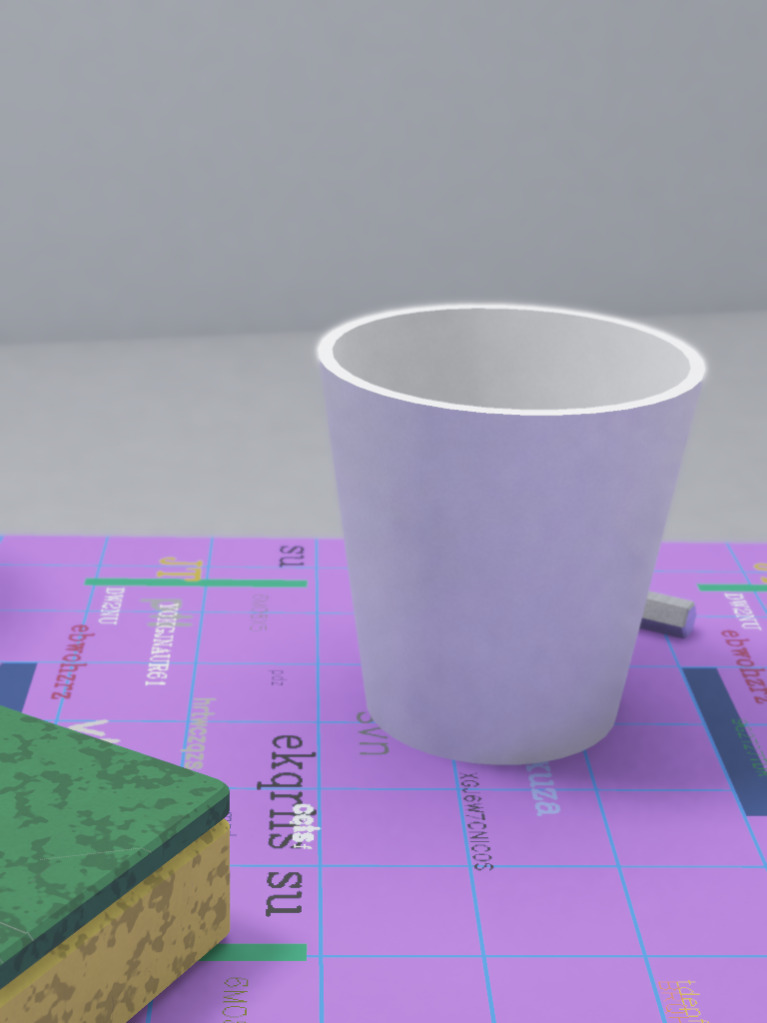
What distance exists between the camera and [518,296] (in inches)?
125.84

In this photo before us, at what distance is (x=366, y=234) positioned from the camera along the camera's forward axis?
10.104ft

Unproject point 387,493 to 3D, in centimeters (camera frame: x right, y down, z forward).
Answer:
(0.1, -0.4, 34.8)

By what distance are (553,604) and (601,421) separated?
0.041 m

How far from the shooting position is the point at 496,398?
1.329 ft

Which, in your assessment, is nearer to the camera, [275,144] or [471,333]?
[471,333]

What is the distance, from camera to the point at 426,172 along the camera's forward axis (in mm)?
3068

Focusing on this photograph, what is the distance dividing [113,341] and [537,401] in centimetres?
268.6

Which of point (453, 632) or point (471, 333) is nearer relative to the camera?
point (453, 632)

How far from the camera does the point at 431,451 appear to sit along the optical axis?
33.7cm

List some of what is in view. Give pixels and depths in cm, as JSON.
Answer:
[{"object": "cup", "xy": [502, 515], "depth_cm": 34.0}]

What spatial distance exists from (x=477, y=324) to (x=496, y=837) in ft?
0.395

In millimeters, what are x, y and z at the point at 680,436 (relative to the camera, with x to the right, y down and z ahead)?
(59, -15, 352)

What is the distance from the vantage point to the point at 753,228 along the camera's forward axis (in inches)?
128.68

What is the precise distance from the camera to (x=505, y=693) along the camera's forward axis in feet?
1.183

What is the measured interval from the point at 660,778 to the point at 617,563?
0.157 feet

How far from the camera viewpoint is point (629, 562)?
0.357 meters

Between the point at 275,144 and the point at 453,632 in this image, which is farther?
the point at 275,144
